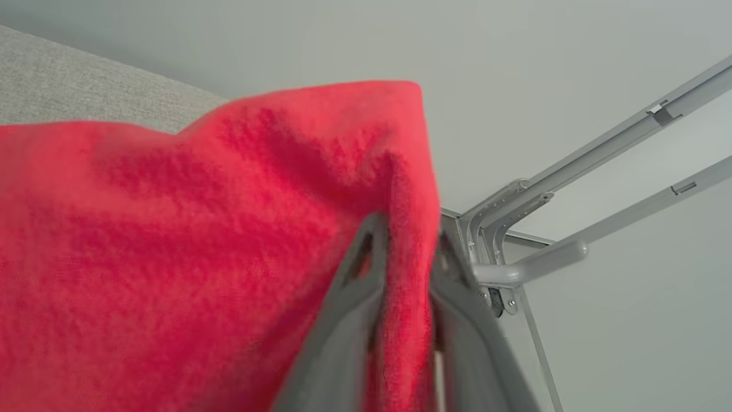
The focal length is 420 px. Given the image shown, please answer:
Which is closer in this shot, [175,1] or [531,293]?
[175,1]

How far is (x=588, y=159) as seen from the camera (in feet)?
2.331

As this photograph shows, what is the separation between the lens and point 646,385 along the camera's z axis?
0.603 metres

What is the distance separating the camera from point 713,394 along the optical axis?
53.1 centimetres

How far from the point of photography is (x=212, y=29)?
478mm

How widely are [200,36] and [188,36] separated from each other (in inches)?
0.48

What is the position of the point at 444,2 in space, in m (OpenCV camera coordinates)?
(0.090, -0.235, 0.472)

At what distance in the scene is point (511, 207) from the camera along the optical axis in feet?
2.637

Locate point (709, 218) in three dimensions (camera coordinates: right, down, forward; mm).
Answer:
(540, 20, 598)

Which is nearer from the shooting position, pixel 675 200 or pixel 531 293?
pixel 675 200

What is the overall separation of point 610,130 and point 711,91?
156mm

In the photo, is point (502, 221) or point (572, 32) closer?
point (572, 32)

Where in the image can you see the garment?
(121, 283)

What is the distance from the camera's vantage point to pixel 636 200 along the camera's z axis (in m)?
0.778

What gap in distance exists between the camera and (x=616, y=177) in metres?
0.746

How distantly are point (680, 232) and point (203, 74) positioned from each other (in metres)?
0.749

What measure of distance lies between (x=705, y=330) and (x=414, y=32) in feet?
1.963

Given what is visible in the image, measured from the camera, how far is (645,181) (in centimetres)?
73.9
